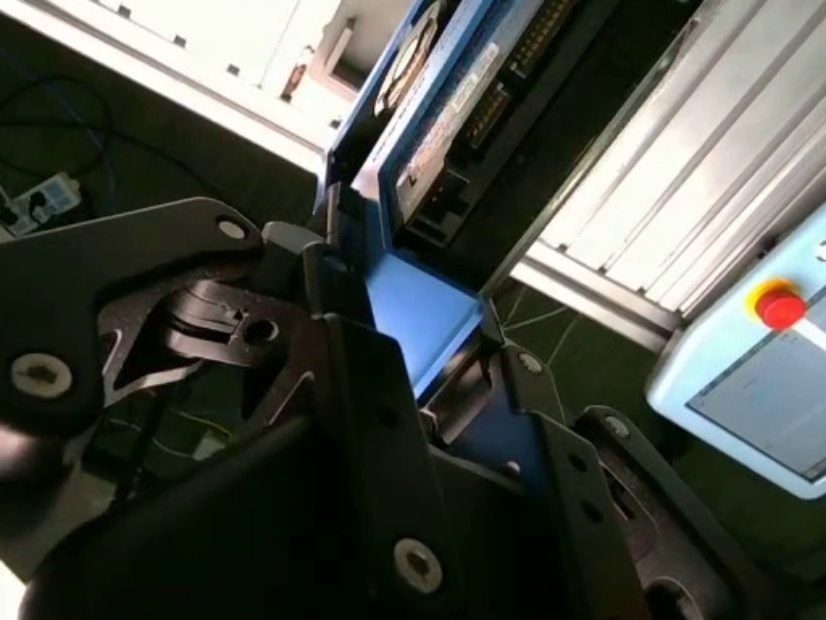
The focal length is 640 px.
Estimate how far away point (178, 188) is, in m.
1.366
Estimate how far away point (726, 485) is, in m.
1.736
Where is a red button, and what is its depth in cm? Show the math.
Position in the image: (780, 305)
Edge pixels: (764, 292), (794, 321)
Span in pixels = √((794 - 764)² + (321 - 292)²) = 42 px
Physical span ≈ 3.0 cm
Distance from the camera = focal length · physical span / span in pixels = 640 · 3.0 / 42 = 45.7 cm
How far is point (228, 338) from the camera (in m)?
0.110
